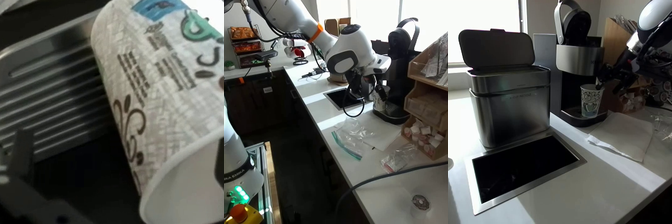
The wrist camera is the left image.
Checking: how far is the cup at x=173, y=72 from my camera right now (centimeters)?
The depth is 18 cm.

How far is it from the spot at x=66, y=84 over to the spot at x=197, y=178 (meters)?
Around 0.10 m.

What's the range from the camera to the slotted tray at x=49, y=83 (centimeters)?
I'd say 26 cm.

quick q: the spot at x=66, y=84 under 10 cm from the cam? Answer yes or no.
no

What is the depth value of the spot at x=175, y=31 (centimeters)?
Close to 19 cm.

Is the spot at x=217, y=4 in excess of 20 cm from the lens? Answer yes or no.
yes

